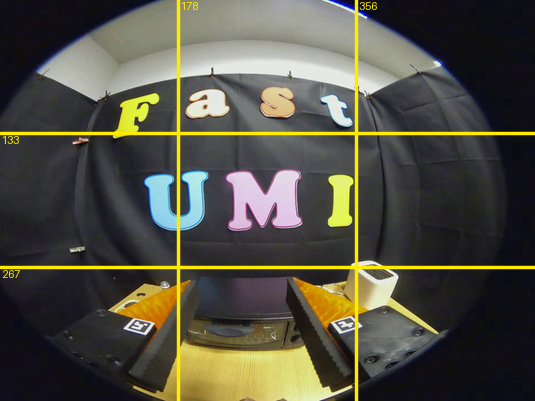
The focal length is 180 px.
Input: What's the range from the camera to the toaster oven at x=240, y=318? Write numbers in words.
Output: Thirty-two centimetres.
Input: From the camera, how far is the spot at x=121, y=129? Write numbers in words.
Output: Seventy-five centimetres.
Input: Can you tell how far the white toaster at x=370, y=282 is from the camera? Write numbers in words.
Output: Forty-nine centimetres.
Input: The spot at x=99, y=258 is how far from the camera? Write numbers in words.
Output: Sixty-six centimetres.
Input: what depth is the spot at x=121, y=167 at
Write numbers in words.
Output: Seventy-four centimetres.
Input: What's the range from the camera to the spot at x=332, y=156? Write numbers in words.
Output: Ninety-five centimetres.
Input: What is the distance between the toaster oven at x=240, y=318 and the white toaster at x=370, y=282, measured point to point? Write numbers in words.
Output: Forty-four centimetres.
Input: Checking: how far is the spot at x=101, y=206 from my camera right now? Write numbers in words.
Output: Seventy centimetres.
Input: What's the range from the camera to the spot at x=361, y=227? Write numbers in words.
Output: Ninety-six centimetres.
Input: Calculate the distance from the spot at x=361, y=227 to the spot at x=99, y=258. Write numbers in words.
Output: One hundred fifty-four centimetres.
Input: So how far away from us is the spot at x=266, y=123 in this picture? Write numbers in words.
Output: Eighty-nine centimetres.
